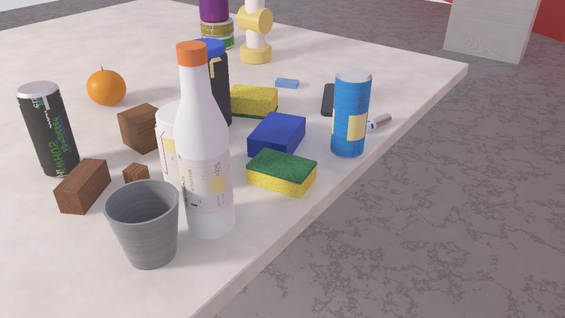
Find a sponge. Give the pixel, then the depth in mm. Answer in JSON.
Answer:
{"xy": [281, 172], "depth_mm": 591}

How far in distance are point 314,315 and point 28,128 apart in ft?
3.28

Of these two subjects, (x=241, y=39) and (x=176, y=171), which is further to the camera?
(x=241, y=39)

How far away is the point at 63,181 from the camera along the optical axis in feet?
1.84

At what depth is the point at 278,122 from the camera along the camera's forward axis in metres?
0.70

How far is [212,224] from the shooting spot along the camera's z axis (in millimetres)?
514

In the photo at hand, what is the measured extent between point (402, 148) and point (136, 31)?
139.1cm

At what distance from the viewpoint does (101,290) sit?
1.509ft

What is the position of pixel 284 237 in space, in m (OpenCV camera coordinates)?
(0.003, 0.099, 0.541)

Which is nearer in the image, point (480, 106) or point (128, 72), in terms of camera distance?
point (128, 72)

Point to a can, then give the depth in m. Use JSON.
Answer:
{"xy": [48, 127], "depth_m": 0.587}

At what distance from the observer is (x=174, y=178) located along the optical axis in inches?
23.08

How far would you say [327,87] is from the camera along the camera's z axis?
0.89m

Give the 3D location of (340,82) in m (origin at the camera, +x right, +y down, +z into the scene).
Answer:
(0.082, -0.108, 0.615)

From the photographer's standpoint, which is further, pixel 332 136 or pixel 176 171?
pixel 332 136

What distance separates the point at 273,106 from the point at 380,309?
846 millimetres

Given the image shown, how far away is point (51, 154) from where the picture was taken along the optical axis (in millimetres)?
607

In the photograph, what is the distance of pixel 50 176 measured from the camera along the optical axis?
628 millimetres

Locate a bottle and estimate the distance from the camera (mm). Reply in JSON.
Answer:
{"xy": [202, 147], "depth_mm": 456}

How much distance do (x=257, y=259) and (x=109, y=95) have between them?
48.0cm
